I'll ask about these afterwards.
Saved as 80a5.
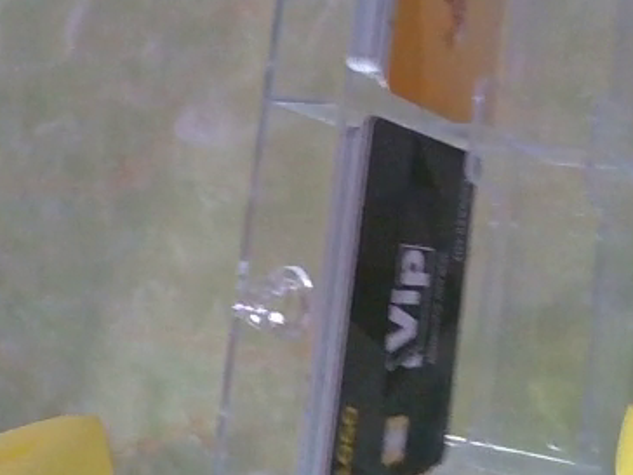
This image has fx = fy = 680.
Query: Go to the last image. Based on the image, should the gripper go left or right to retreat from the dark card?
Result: Left
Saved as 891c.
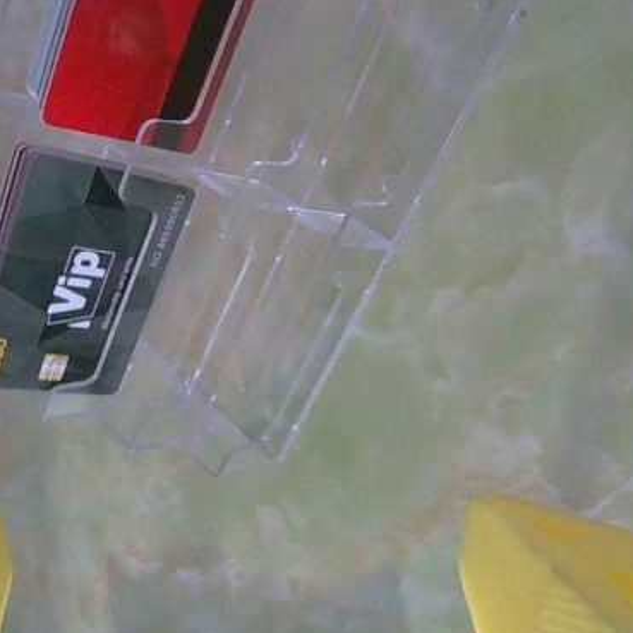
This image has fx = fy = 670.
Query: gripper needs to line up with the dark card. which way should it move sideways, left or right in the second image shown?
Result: Left
